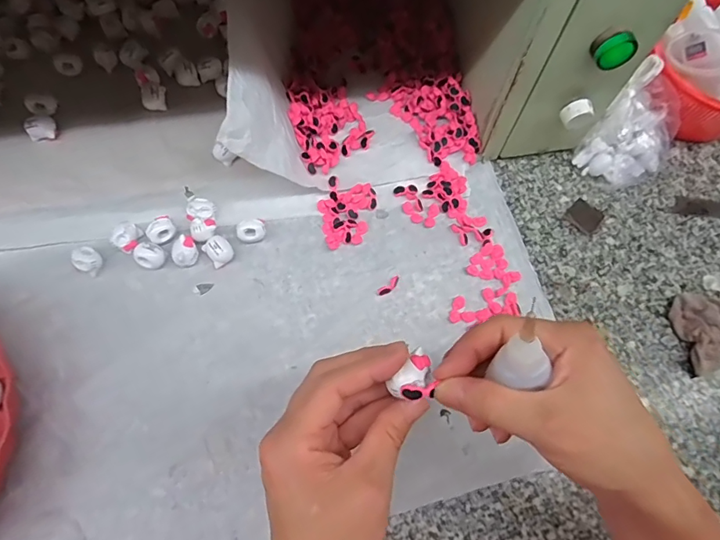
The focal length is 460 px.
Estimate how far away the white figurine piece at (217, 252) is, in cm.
40.9
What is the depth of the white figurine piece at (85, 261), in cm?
40.1
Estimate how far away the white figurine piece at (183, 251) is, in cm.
40.8
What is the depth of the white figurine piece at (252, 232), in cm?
41.8
